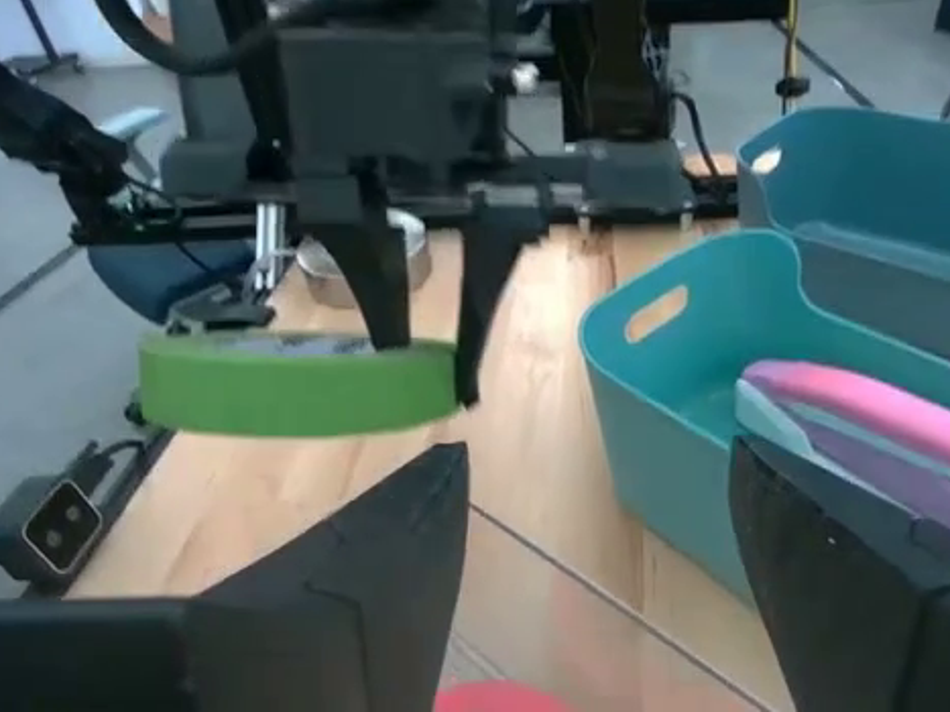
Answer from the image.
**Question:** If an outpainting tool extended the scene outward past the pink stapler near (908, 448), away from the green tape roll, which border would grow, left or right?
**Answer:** right

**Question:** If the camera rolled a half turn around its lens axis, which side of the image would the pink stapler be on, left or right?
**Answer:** left

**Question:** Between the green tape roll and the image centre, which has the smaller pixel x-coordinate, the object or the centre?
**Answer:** the object

